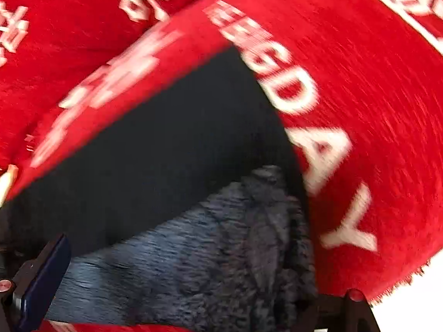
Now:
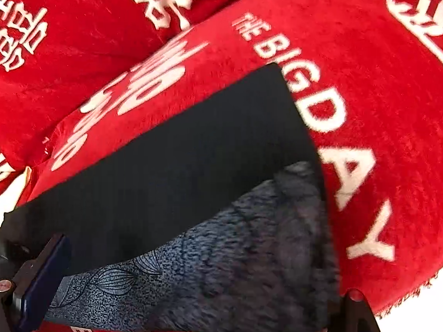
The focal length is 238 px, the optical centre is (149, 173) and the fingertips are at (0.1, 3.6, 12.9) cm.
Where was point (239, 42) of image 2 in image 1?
[211, 28]
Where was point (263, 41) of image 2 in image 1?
[234, 26]
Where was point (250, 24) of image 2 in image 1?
[223, 10]
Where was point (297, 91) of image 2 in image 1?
[263, 72]
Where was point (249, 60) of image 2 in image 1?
[216, 45]
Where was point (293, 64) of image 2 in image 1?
[262, 46]
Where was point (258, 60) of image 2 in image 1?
[224, 44]
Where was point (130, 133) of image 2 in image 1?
[100, 125]
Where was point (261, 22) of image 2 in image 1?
[232, 7]
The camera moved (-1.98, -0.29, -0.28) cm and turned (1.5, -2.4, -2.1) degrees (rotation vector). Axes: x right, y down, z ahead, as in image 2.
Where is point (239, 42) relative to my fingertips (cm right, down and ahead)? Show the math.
Same point in image 1: (211, 28)
Lens distortion: too large to triangulate
Depth by eye ≈ 21.7 cm
Right of the camera ≈ 9.8 cm
Down from the camera ≈ -14.3 cm
From the fingertips = (right, down, depth) − fingertips = (9.8, -14.3, 21.7) − (0.1, 3.6, 12.9) = (9.7, -17.9, 8.8) cm
Would the fingertips close on that exact spot? no
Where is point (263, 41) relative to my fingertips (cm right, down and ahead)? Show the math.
Same point in image 1: (234, 26)
Lens distortion: too large to triangulate
Depth by eye ≈ 18.9 cm
Right of the camera ≈ 11.3 cm
Down from the camera ≈ -13.1 cm
From the fingertips = (right, down, depth) − fingertips = (11.3, -13.1, 18.9) − (0.1, 3.6, 12.9) = (11.2, -16.7, 6.0) cm
Would the fingertips close on that exact spot? no
